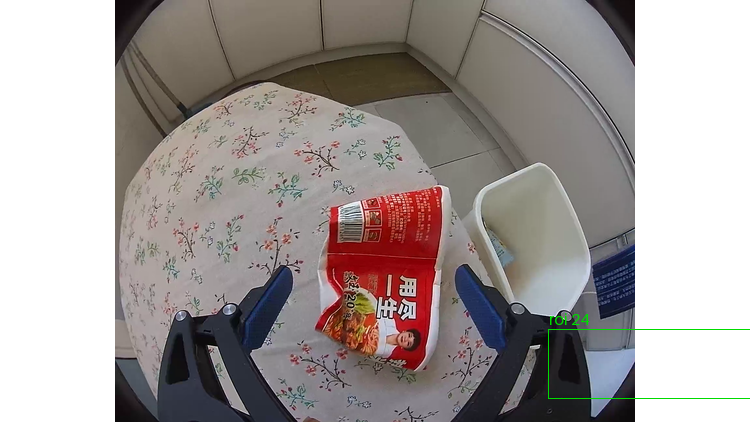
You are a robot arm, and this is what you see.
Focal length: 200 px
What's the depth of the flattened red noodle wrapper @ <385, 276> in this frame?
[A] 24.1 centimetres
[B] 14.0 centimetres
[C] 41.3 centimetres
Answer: [B] 14.0 centimetres
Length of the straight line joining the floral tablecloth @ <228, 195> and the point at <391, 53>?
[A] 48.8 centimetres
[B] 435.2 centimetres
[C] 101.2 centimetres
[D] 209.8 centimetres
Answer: [C] 101.2 centimetres
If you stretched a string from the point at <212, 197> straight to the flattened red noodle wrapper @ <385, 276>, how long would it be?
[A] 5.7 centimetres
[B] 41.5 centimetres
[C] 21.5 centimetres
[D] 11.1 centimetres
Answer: [C] 21.5 centimetres
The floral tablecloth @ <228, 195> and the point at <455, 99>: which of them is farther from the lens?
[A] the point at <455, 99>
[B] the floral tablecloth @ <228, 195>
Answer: [A] the point at <455, 99>
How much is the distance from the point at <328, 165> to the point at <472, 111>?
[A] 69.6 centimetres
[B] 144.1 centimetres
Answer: [A] 69.6 centimetres
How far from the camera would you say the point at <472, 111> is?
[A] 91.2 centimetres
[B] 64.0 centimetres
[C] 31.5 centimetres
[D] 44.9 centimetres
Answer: [B] 64.0 centimetres
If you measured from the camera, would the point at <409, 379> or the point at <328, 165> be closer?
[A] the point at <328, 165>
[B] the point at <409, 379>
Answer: [B] the point at <409, 379>
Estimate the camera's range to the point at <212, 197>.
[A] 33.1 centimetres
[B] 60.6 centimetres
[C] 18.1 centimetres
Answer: [C] 18.1 centimetres
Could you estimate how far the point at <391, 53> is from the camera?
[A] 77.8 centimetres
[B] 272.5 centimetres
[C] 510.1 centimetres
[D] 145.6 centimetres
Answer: [A] 77.8 centimetres
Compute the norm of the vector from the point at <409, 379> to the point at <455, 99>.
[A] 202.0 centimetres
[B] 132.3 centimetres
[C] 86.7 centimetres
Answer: [C] 86.7 centimetres
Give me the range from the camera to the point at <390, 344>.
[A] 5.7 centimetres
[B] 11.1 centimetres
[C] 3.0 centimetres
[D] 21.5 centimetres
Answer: [B] 11.1 centimetres
